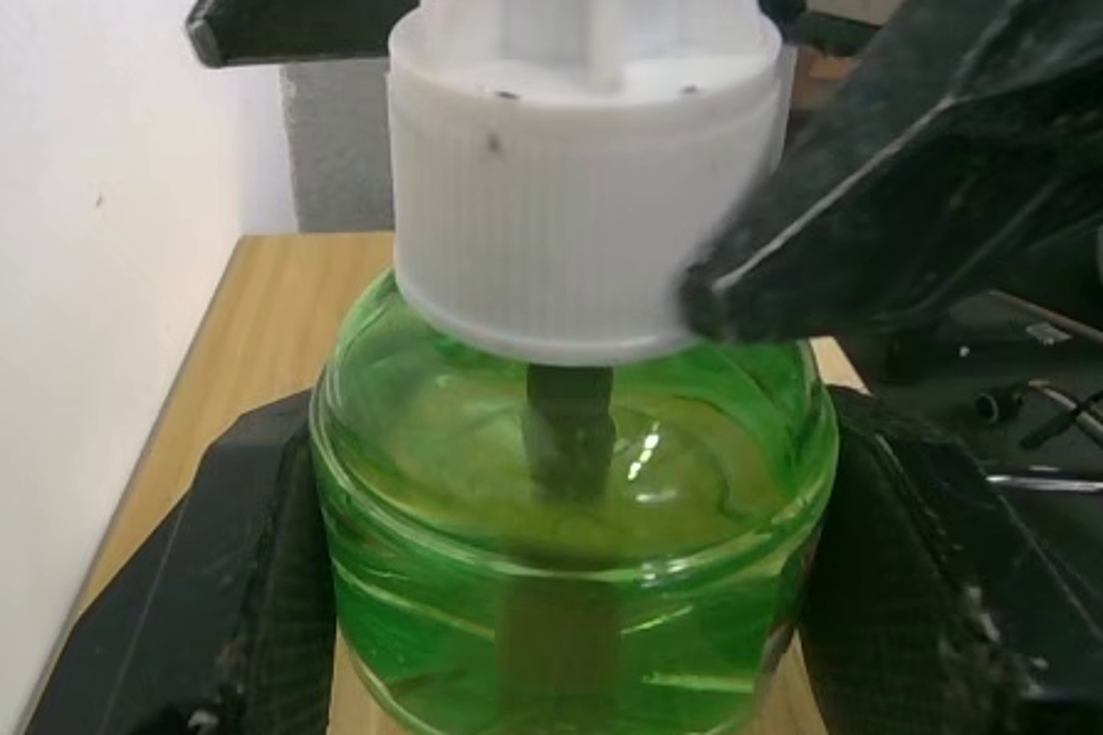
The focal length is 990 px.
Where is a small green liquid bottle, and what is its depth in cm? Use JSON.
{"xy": [570, 548], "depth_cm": 6.6}
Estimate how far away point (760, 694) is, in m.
0.078
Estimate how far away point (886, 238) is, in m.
0.066
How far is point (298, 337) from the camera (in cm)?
48.0
